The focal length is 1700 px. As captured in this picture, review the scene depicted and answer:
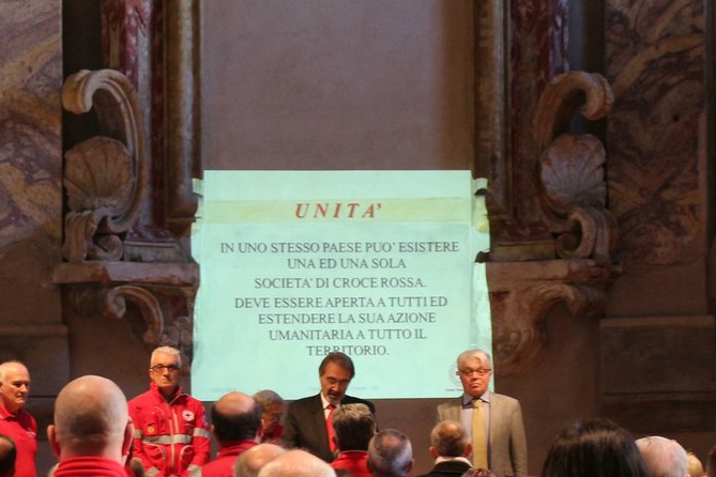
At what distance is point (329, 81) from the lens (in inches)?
470

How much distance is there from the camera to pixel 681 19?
11.7 metres

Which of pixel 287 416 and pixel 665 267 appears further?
pixel 665 267

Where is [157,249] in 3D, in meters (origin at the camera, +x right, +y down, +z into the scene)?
(-1.35, 0.08, 11.42)

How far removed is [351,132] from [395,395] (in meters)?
1.90

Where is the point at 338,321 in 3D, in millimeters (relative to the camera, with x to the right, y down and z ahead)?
(-130, 557, 11362)

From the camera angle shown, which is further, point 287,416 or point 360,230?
point 360,230

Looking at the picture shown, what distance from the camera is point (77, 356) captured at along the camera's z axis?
11.5 metres

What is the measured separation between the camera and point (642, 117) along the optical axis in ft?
38.3

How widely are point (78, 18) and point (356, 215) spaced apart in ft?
7.94

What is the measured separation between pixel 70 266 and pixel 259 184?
4.75 ft

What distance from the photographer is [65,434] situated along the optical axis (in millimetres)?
4091

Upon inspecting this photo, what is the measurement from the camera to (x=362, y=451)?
20.5ft

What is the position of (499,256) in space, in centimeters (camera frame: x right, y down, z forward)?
(96, 12, 1162)

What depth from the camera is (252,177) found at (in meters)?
11.7

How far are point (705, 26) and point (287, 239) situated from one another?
129 inches

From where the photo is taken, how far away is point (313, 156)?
38.8 feet

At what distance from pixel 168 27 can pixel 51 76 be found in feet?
2.87

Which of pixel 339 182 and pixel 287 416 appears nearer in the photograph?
pixel 287 416

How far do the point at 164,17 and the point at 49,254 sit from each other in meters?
1.82

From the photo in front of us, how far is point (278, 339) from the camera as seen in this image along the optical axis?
11.4 m
